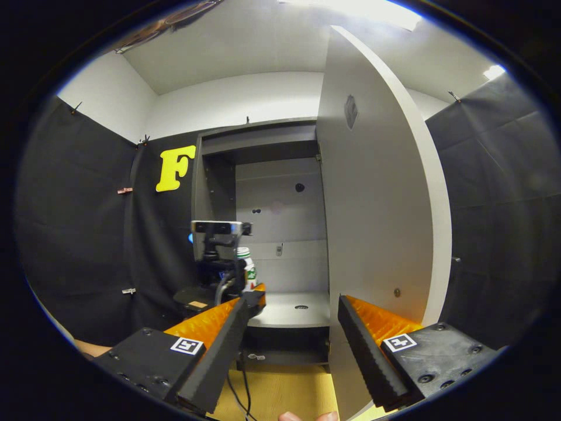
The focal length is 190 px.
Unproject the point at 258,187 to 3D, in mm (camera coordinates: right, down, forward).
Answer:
(-86, -100, 725)

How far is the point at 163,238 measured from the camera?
865 millimetres

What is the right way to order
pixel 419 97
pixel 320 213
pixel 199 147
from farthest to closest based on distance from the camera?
1. pixel 419 97
2. pixel 320 213
3. pixel 199 147

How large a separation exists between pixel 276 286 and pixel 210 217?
39.5 cm

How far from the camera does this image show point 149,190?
2.929 feet

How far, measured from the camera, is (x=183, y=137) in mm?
968

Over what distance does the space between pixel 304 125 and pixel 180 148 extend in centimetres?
84.0

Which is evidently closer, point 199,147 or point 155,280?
point 199,147

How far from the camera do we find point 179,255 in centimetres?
87.8

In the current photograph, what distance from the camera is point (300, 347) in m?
0.369

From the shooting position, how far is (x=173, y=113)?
3.438 ft

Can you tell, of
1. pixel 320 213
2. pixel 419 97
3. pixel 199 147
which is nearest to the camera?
pixel 199 147

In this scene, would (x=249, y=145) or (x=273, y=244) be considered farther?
(x=273, y=244)

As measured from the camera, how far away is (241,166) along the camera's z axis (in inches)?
29.14

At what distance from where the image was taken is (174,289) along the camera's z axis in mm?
844

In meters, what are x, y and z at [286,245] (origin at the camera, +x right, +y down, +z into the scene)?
(0.022, 0.150, 0.687)

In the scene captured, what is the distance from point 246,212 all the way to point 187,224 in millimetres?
406

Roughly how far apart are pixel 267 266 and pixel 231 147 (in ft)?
1.621

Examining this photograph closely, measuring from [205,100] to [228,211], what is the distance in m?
1.102

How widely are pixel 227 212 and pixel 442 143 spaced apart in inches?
43.89

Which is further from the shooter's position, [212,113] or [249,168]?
[212,113]

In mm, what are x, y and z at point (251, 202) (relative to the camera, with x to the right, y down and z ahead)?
(-113, -38, 723)

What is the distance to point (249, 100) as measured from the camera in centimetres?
107.9
